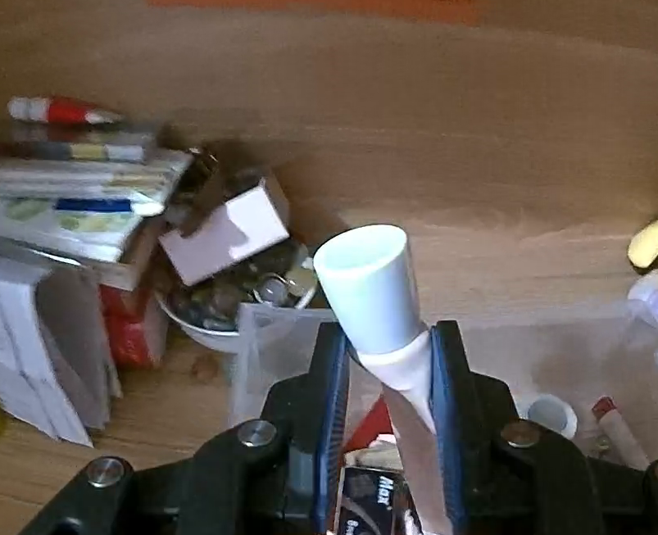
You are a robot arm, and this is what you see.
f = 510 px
Which one is less deep in the scene, the spot at pixel 601,371 or the spot at pixel 302,3? Answer in a sentence.
Between the spot at pixel 601,371 and the spot at pixel 302,3, the one closer to the camera is the spot at pixel 302,3.
What's the z-distance of the spot at pixel 342,165 from the camera? Answer in a sentence.
The camera sees the spot at pixel 342,165 at a depth of 34.5cm.
Check whether the distance from the camera to the spot at pixel 123,448 exceeds 60cm.
no
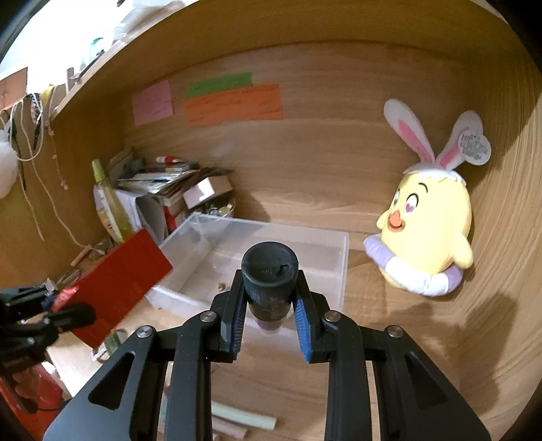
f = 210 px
Which one is less deep in the scene, the spot at pixel 347,308 or the spot at pixel 109,138? Answer in a sentence.
Between the spot at pixel 347,308 and the spot at pixel 109,138, the one closer to the camera is the spot at pixel 347,308.
What's the z-distance of the spot at pixel 234,385 from the camera? Answer in a sentence.
The camera sees the spot at pixel 234,385 at a depth of 18.5cm.
Check whether the distance from the camera to the spot at pixel 181,300 exceeds 40cm.
no
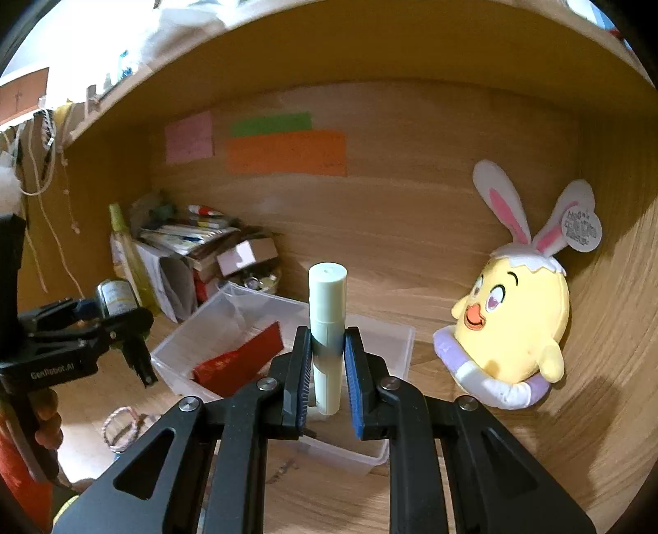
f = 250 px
Which one is less deep in the scene, the spot at pixel 217,259 or the spot at pixel 368,116? Answer in a sentence.
Between the spot at pixel 217,259 and the spot at pixel 368,116, the one closer to the camera is the spot at pixel 368,116.
What's the z-distance of the spot at pixel 309,228 from the camera? Answer in a sentence.
The camera sees the spot at pixel 309,228 at a depth of 38.8cm.
Check whether the distance from the camera to the spot at pixel 287,453 exceeds 40cm.
no
